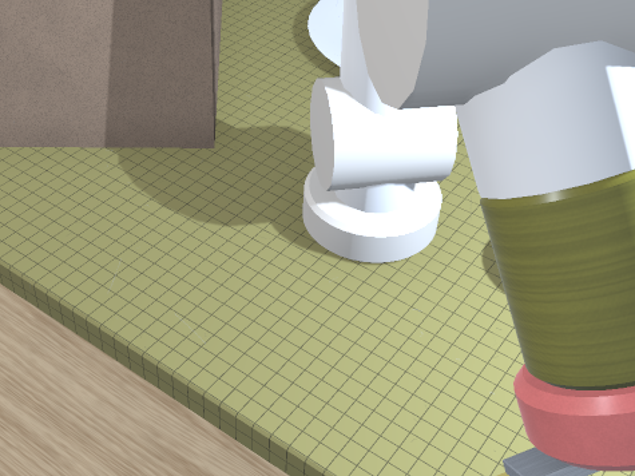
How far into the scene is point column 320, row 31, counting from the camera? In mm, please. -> 937
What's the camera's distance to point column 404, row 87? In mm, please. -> 278
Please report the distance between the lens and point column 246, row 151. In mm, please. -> 792
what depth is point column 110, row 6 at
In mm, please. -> 692
